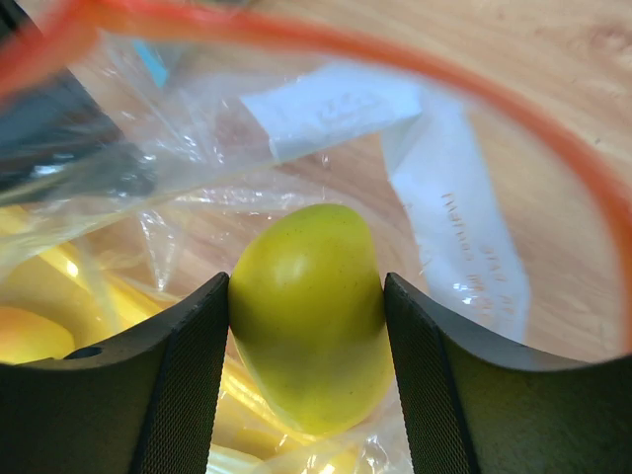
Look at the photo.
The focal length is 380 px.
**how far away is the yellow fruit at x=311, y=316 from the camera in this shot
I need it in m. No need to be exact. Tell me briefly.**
Somewhere near 0.12 meters.

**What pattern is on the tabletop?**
Wood grain

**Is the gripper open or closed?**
Partly open, around a fruit

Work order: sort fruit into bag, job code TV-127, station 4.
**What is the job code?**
The job code is TV-127.

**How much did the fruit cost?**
The photo can't show what the fruit cost.

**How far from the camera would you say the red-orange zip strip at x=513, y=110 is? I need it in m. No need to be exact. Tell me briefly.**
Its depth is about 0.28 meters.

